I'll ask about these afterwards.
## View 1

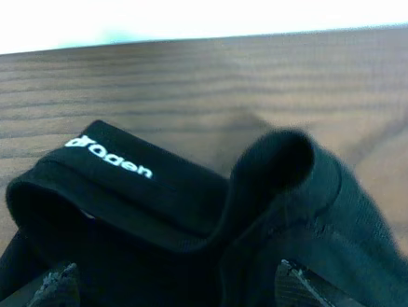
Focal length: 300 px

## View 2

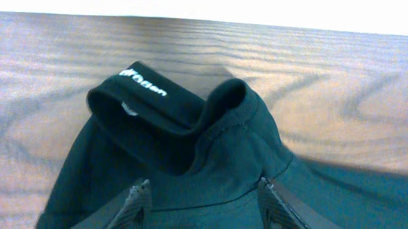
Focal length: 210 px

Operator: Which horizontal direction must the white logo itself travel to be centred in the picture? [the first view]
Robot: right
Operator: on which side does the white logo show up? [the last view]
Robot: left
